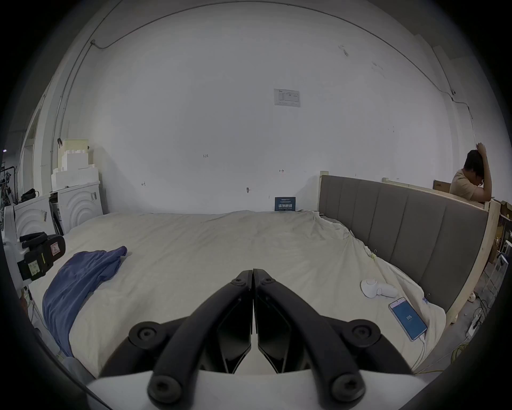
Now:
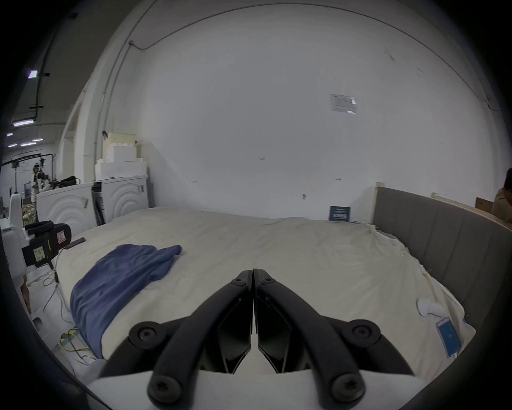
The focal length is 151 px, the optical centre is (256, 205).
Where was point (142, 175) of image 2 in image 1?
[94, 182]
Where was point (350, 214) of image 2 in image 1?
[295, 203]
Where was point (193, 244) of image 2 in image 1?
[140, 244]
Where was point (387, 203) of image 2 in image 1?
[330, 190]
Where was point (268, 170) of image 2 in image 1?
[211, 167]
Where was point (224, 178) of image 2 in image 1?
[170, 178]
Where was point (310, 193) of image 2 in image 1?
[253, 187]
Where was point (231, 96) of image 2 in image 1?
[177, 95]
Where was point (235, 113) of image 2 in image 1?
[179, 112]
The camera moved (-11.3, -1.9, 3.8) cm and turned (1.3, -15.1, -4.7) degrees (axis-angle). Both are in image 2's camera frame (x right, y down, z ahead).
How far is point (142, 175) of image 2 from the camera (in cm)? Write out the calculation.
Match in image 1: (94, 182)
Lens distortion: too large to triangulate
Depth ~ 127.9 cm
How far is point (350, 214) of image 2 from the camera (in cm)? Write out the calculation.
Match in image 1: (295, 203)
Lens distortion: too large to triangulate
Depth ~ 107.8 cm
